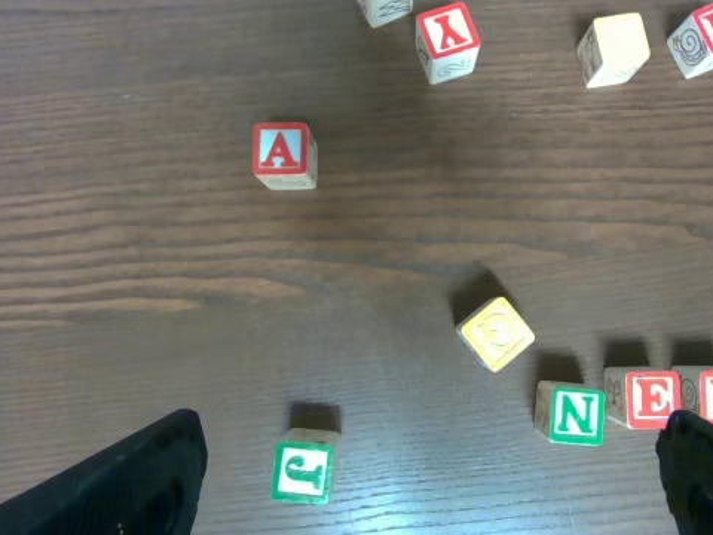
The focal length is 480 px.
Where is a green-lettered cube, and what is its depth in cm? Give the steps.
Pixel: (568, 407)
Edges: (566, 444), (573, 383)
Size in pixels = sqrt((573 - 566)^2 + (444 - 383)^2) = 61 px
Real size: about 3.2 cm
Depth = focal length * real size / size in pixels = 480 * 3.2 / 61 = 25.2 cm
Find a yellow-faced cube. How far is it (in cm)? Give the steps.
Pixel: (495, 333)
Edges: (477, 311), (515, 357)
Size in pixels = sqrt((515 - 477)^2 + (357 - 311)^2) = 60 px
Real size: about 3.2 cm
Depth = focal length * real size / size in pixels = 480 * 3.2 / 60 = 25.6 cm
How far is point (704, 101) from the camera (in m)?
0.314
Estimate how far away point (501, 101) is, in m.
0.307
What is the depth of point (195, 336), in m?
0.281
